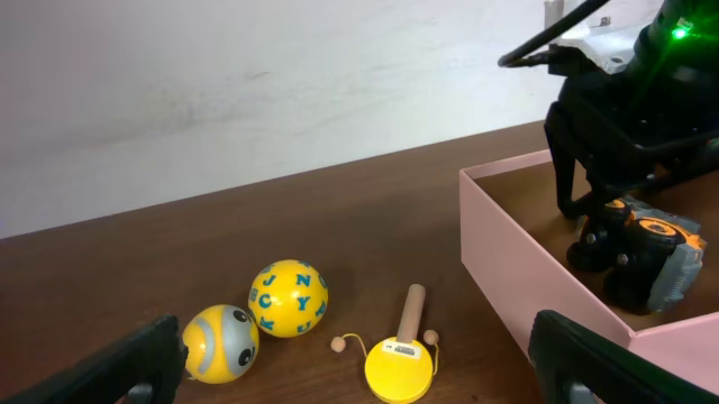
Looking at the image, is the ball seen at (288, 292) situated on the gripper's left or right? Tell me briefly. Should be left.
Do we move right or left to line up with the wooden handle seen at (416, 296)? Tell me briefly. From what I can see, right.
